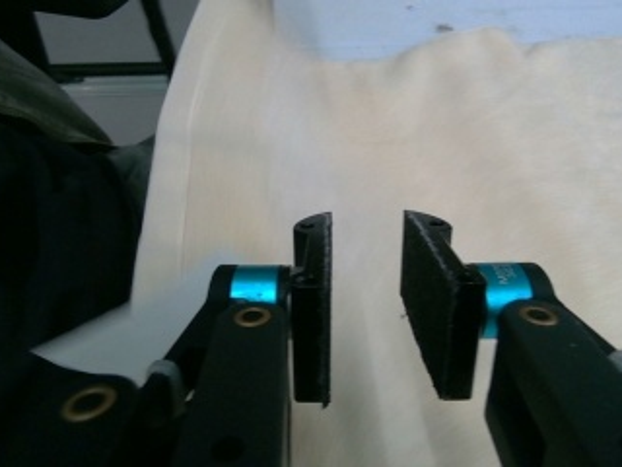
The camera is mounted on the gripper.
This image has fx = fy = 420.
The extra depth of the spot at (572, 251) over the spot at (302, 372) is 6.8 inches.
Between the spot at (41, 209) and the spot at (261, 109), the object deeper in the scene is the spot at (261, 109).
Of the spot at (498, 405) and the spot at (350, 226), the more remote from the camera is the spot at (350, 226).
The spot at (572, 251) and the spot at (41, 209) are 13.1 inches apart.
